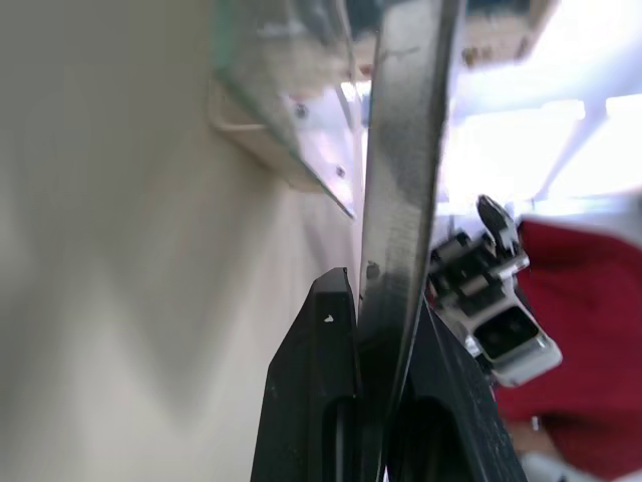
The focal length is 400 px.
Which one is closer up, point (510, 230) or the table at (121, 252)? The table at (121, 252) is closest.
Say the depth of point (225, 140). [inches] 6.7 inches or so.
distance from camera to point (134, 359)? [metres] I'd estimate 0.111 metres.
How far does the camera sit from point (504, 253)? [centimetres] Approximately 29.3 centimetres.
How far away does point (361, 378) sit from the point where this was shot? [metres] 0.063 metres, roughly.
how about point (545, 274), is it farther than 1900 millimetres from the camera No.
